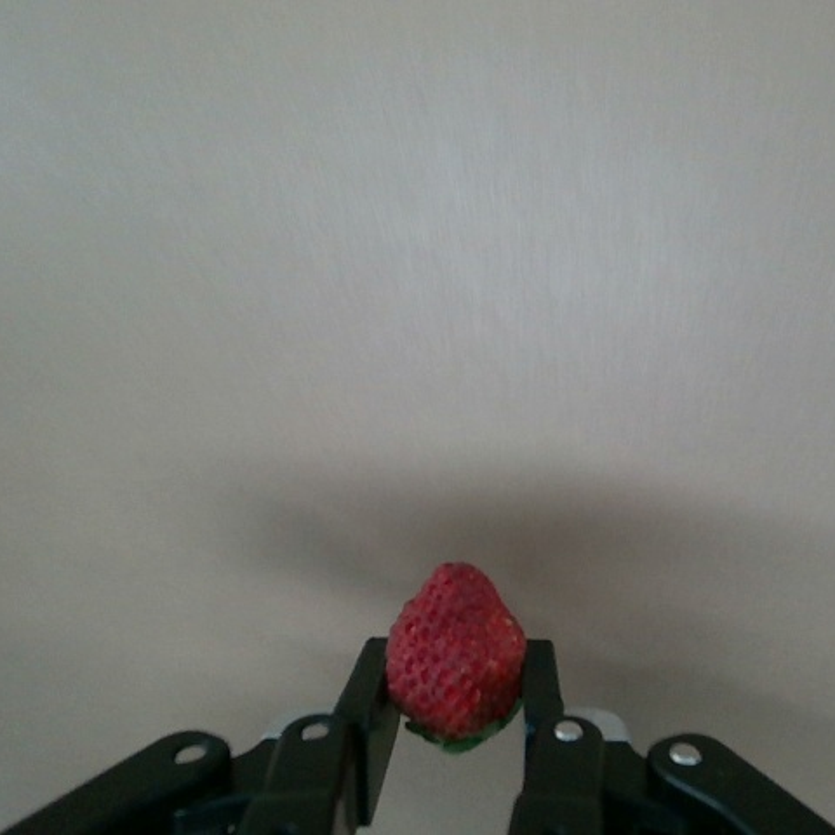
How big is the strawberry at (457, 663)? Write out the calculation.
Actual size: about 3.2 cm
Opposite edges: (412, 600), (501, 724)
Apparent size = sqrt((501 - 412)^2 + (724 - 600)^2) = 153 px
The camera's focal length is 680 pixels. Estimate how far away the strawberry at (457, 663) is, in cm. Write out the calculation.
Depth = focal length * actual size / apparent size = 680 * 3.2 / 153 = 14.2 cm
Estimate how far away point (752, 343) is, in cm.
18.7
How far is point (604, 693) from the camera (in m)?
0.195
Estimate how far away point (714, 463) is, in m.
0.189
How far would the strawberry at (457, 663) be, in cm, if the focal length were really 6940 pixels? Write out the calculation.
Depth = focal length * actual size / apparent size = 6940 * 3.2 / 153 = 145.2 cm
